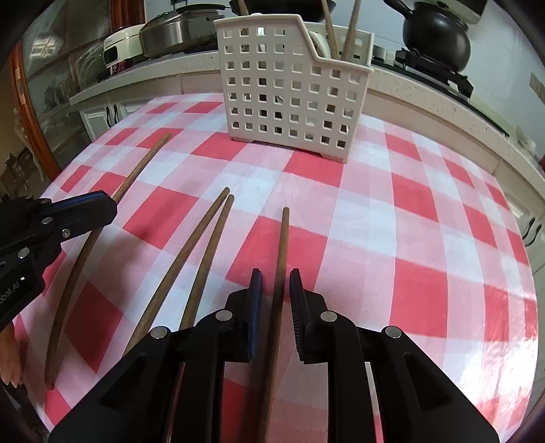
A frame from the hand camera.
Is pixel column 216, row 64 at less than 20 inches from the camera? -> yes
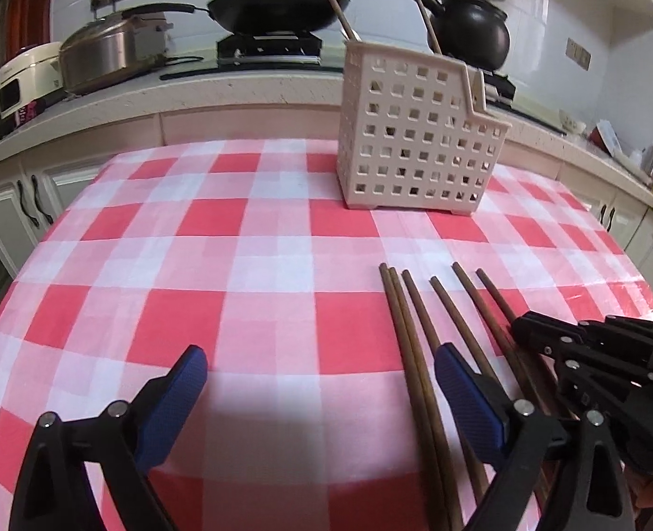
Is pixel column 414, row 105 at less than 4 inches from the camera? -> no
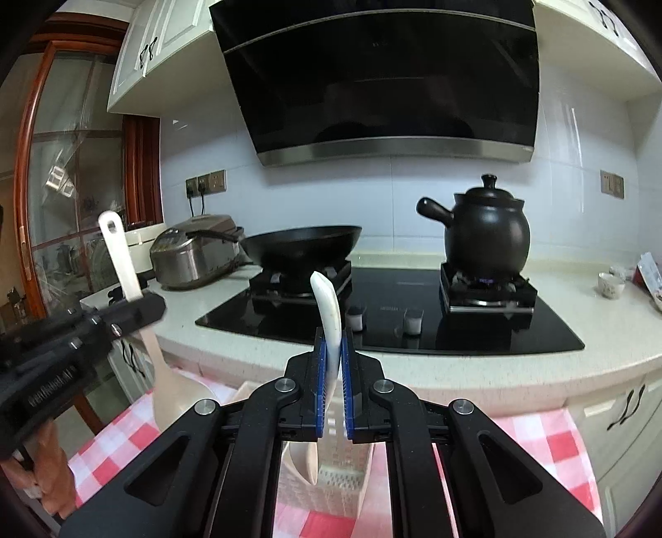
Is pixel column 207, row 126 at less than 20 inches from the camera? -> no
